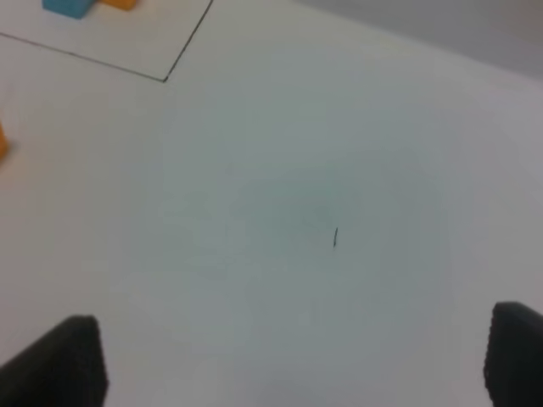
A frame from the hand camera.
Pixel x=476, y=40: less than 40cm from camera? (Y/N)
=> N
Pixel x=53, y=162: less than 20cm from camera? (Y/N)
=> N
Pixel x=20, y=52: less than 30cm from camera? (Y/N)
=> N
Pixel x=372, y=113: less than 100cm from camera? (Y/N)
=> Y
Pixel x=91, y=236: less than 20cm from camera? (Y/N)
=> N
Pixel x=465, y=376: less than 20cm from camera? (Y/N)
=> N
